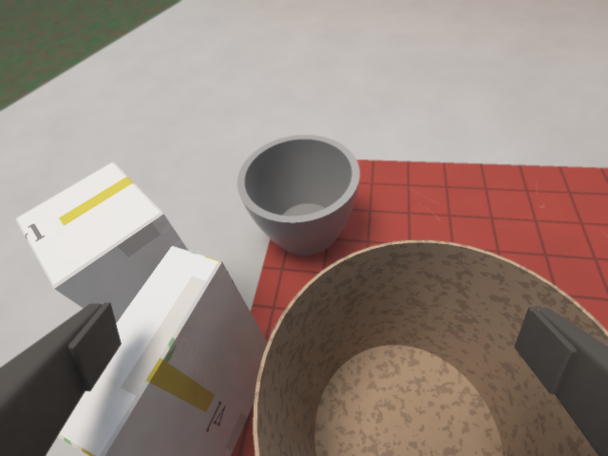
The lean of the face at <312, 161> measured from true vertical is 11°.
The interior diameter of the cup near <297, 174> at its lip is 64 mm.
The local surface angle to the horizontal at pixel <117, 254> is 90°.
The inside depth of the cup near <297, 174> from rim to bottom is 50 mm.
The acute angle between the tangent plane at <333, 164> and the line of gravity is 9°.
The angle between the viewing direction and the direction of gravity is 37°.
